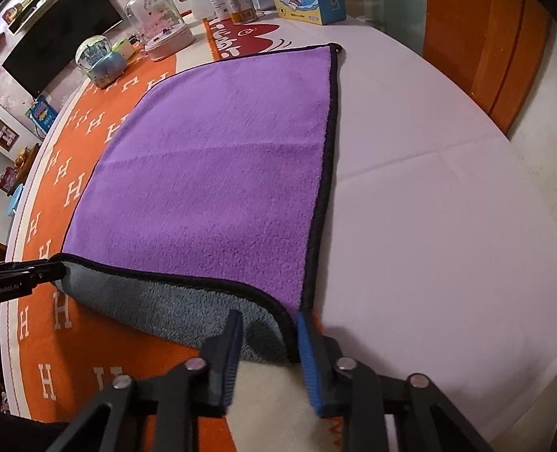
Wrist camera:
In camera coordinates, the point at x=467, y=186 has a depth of 150 mm.
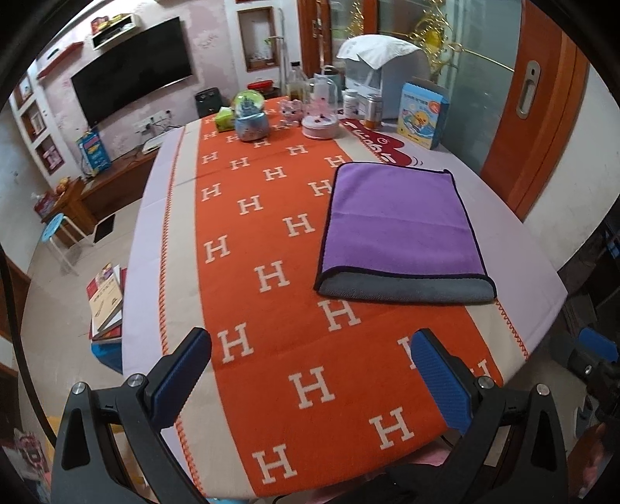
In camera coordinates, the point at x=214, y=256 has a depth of 387 mm.
